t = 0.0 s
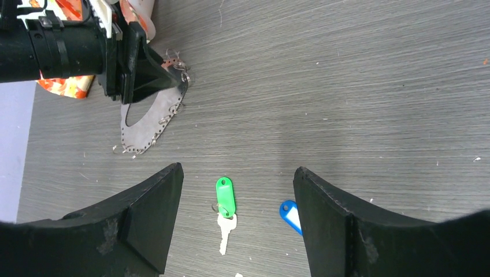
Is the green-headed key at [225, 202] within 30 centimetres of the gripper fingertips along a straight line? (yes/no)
Yes.

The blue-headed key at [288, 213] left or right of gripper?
Right.

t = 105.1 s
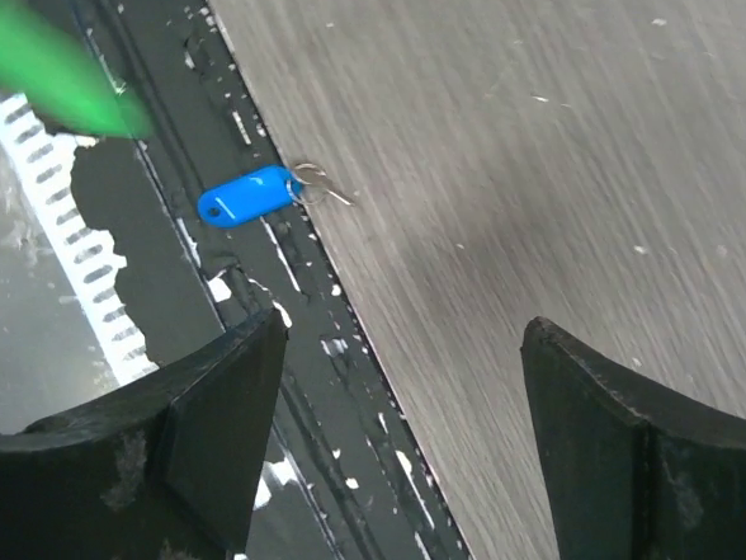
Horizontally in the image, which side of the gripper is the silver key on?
Left.

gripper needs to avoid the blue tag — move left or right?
Right.

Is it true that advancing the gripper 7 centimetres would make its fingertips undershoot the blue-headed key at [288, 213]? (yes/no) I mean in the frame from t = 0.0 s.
No.

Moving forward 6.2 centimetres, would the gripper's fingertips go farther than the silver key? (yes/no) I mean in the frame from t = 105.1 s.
No.

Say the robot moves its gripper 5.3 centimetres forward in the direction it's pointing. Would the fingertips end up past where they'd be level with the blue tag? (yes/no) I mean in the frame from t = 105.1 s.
No.

